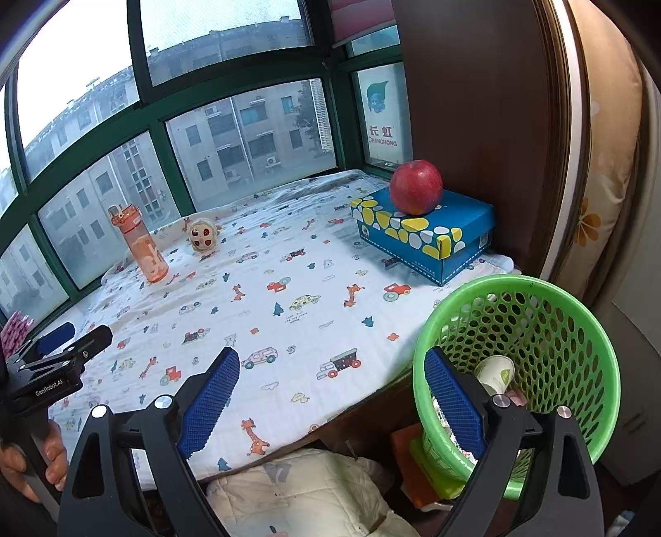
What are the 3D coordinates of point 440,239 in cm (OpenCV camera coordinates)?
(14.7, -5.6, 31.2)

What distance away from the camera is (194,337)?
0.387m

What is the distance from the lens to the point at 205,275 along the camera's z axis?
53.6 cm

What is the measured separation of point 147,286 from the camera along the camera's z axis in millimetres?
560

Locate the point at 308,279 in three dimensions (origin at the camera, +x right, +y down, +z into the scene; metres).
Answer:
(-0.038, -0.004, 0.453)

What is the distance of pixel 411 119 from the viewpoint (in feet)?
1.411

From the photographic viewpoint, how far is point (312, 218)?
25.41 inches

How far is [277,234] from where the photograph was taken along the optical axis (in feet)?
2.017

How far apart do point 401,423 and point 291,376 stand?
0.320m

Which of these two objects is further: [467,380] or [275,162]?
[275,162]

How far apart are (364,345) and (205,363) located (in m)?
0.238

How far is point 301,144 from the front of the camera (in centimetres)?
83.2

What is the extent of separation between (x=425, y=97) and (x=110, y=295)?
971 millimetres

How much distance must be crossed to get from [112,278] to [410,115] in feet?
3.313

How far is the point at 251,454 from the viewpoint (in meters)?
0.224

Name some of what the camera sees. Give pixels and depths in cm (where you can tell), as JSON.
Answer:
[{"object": "green mesh basket", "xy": [578, 314]}, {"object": "white paper cup", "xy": [496, 374], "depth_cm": 30.2}]

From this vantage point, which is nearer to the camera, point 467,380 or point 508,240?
point 467,380
